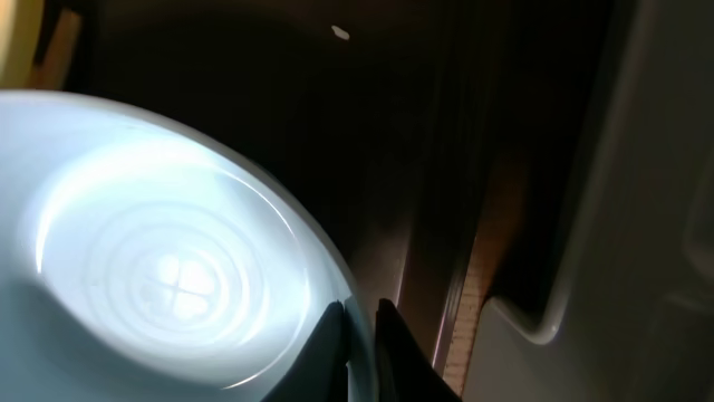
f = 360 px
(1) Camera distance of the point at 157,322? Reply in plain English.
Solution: The point at 157,322 sits 0.110 m from the camera.
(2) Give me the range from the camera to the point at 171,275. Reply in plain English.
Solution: Along the camera's viewing axis, the point at 171,275 is 0.106 m out.
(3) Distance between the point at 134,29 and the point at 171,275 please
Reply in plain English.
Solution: Between the point at 134,29 and the point at 171,275, the distance is 0.070 m.
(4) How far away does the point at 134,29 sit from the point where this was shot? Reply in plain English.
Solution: The point at 134,29 is at a depth of 0.099 m.
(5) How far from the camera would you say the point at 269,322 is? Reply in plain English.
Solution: In this image, the depth of the point at 269,322 is roughly 0.110 m.
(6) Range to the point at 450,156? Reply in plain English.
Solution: The camera is separated from the point at 450,156 by 0.113 m.
